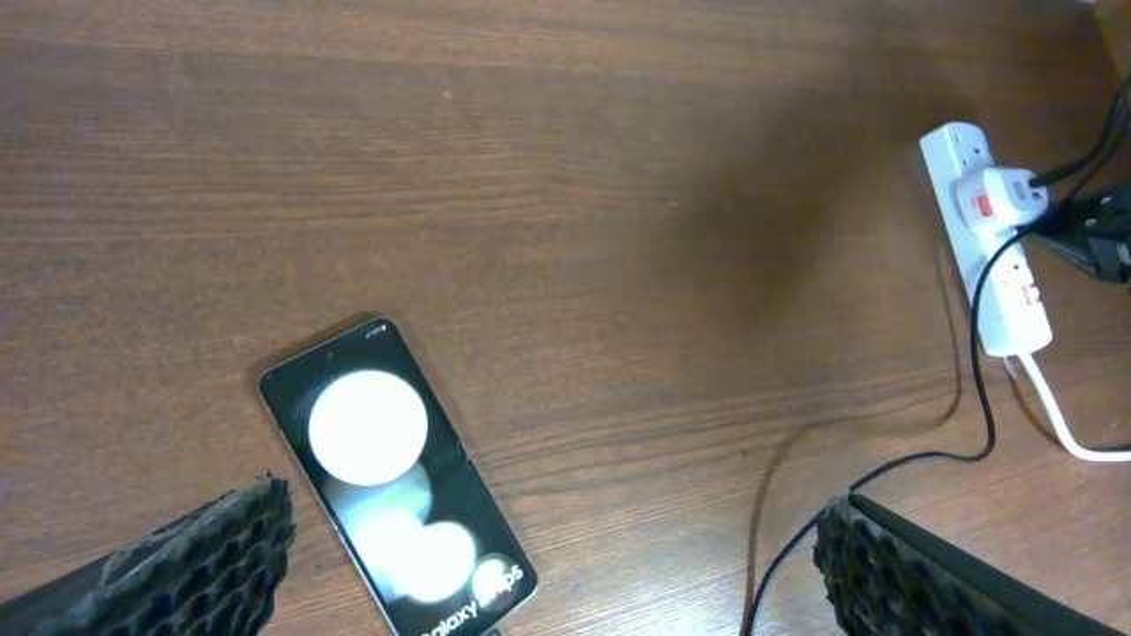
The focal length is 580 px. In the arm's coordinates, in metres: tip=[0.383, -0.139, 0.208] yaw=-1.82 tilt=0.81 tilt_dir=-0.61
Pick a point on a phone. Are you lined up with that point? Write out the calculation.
Phone: pixel (442, 562)
Going straight down, the gripper lands at: (414, 500)
Error right in the image ≈ 0.016 m
Error up in the image ≈ -0.029 m
Image right, in the arm's axes = (cos(yaw), sin(yaw)) = (cos(-1.82), sin(-1.82)) = (-0.247, -0.969)
Image up, in the arm's axes = (-sin(yaw), cos(yaw)) = (0.969, -0.247)
Move = error right × image right + error up × image up = 0.016 × (-0.247, -0.969) + (-0.029) × (0.969, -0.247) = (-0.032, -0.008) m
Goal = tip + move = (0.383, -0.139) + (-0.032, -0.008) = (0.351, -0.147) m
Distance to move = √((-0.032)² + (-0.008)²) = 0.033 m
Lined up (within 0.02 m)? 0.033 ≥ 0.02, so no
